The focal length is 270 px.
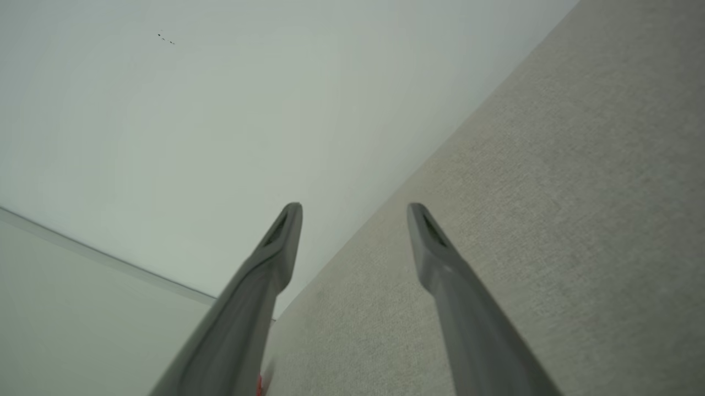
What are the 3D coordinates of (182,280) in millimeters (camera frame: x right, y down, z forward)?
(-589, 298, 916)

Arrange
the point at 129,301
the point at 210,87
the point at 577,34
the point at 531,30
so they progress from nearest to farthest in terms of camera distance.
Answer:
the point at 577,34
the point at 531,30
the point at 210,87
the point at 129,301

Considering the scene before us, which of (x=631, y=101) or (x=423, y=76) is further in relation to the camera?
(x=423, y=76)

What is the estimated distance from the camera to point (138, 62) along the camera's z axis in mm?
538

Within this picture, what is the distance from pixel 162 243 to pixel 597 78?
1.034 meters

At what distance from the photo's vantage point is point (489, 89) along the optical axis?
0.509 meters

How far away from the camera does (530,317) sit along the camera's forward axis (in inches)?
6.61

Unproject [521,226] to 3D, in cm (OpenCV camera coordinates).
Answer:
(13.2, 2.4, 20.6)

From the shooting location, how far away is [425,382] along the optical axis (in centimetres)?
20.8

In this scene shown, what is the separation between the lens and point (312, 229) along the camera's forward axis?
743mm

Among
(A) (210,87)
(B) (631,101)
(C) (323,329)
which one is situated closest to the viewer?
(B) (631,101)

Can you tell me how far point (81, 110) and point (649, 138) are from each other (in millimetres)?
954

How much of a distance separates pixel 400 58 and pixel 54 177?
0.974 m

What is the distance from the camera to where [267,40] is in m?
0.499

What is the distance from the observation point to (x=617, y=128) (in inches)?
7.10

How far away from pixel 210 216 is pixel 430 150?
2.007ft

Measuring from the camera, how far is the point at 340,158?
61.5cm

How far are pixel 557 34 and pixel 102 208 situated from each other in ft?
3.612

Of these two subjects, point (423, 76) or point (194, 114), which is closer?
point (423, 76)

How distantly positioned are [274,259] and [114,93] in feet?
2.464

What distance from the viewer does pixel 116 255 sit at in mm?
866

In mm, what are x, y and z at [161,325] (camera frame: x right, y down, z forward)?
(-593, 406, 810)

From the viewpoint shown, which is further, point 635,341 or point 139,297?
point 139,297
